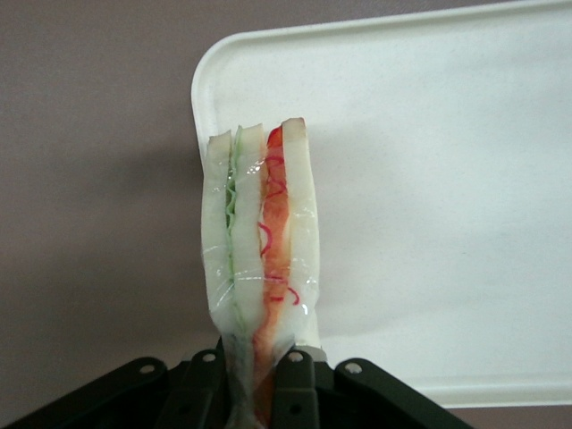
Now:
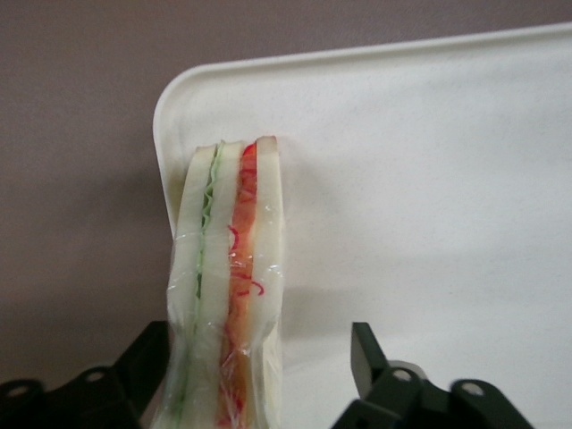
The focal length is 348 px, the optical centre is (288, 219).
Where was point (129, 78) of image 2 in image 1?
[166, 45]
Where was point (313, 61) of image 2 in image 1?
[343, 29]
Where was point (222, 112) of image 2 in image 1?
[256, 79]
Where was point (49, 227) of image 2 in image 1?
[91, 189]
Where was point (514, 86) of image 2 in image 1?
[535, 54]
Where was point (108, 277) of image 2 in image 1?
[145, 236]
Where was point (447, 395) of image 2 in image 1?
on the gripper
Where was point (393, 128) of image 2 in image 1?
[417, 95]
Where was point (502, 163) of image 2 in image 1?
[518, 129]
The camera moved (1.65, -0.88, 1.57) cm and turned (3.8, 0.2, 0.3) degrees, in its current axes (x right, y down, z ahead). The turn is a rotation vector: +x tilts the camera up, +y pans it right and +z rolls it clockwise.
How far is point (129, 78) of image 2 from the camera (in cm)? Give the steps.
In image 1: (166, 45)
Lens distortion: small
With the camera's turn undone = (166, 45) rotated by (-3.8, -0.2, -0.3) degrees = (167, 73)
Shift in x = 167 - 129 = 38 px
Pixels from centre = 167 - 288 = -121 px
Depth = (focal length * move right - pixels from centre * move ahead) / shift = (348 * 1.65 - (-121) * 1.57) / 38 = (574.2 - (-189.97)) / 38 = 764.17 / 38 = 20.1 cm
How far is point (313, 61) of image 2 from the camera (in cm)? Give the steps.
In image 1: (343, 29)
Lens distortion: small
With the camera's turn undone = (343, 29) rotated by (-3.8, -0.2, -0.3) degrees = (339, 58)
Shift in x = 339 - 313 = 26 px
Pixels from centre = 339 - 288 = 51 px
Depth = (focal length * move right - pixels from centre * move ahead) / shift = (348 * 1.65 - 51 * 1.57) / 26 = (574.2 - 80.07) / 26 = 494.13 / 26 = 19.0 cm
